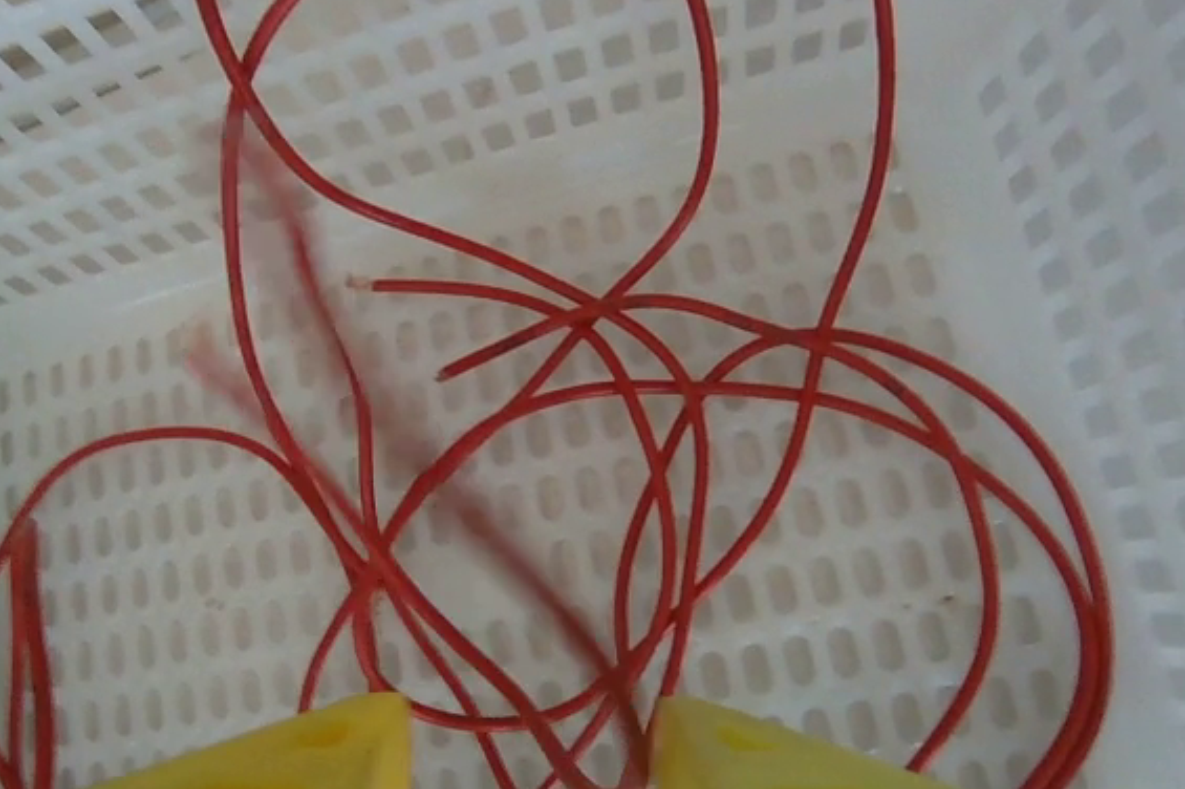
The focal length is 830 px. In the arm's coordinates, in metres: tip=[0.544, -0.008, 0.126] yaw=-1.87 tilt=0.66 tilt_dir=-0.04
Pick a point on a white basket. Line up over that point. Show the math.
White basket: at (498, 89)
Spot straight below the gripper: (616, 657)
Gap right in the picture ≈ -0.023 m
Gap up in the picture ≈ 0.127 m
Picture right, in the arm's axes = (cos(yaw), sin(yaw)) = (cos(-1.87), sin(-1.87)) = (-0.295, -0.956)
Picture up, in the arm's axes = (-sin(yaw), cos(yaw)) = (0.956, -0.295)
Move = gap right × picture right + gap up × picture up = -0.023 × (-0.295, -0.956) + 0.127 × (0.956, -0.295) = (0.128, -0.015) m
Goal = tip + move = (0.544, -0.008) + (0.128, -0.015) = (0.672, -0.023) m
Length of the move = √(0.128² + (-0.015)²) = 0.129 m
Lined up already (within 0.02 m)? 0.129 ≥ 0.02, so no
